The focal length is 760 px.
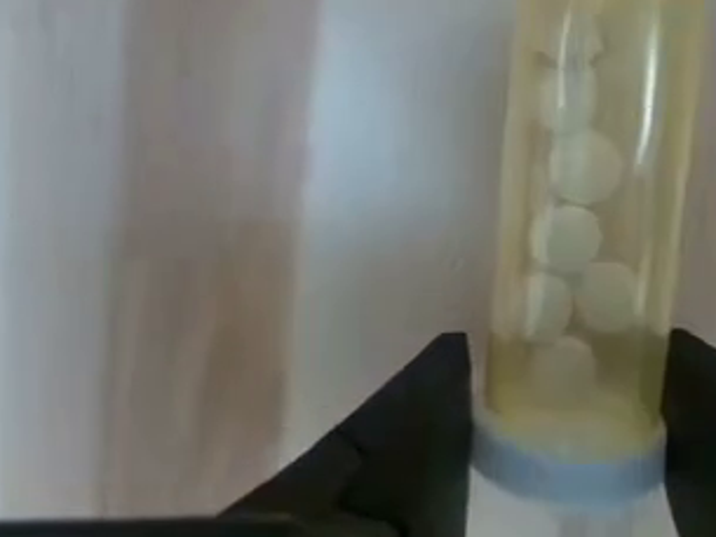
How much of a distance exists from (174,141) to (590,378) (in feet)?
0.219

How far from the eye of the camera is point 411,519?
0.227 ft

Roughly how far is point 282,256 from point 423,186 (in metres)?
0.023

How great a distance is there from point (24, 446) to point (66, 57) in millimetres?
59

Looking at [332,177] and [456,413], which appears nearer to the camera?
[456,413]

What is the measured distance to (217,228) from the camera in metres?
0.115

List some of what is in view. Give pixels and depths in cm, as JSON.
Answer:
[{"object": "yellowish medicine bottle", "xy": [595, 209], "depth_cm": 9.0}]

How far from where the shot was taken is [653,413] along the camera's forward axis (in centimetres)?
9.2

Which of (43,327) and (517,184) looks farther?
(43,327)

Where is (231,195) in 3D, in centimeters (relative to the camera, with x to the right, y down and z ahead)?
(-1.8, -1.1, 11.3)

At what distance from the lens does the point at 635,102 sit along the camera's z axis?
0.287ft

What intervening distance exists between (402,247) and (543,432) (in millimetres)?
34

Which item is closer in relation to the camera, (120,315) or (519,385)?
(519,385)

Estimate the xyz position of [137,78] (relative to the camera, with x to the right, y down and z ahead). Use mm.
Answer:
(-30, -27, 113)

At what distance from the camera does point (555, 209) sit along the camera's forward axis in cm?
9.1

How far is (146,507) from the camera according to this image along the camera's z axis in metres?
0.125

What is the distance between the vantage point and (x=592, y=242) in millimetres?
91

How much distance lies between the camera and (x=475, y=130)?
106mm
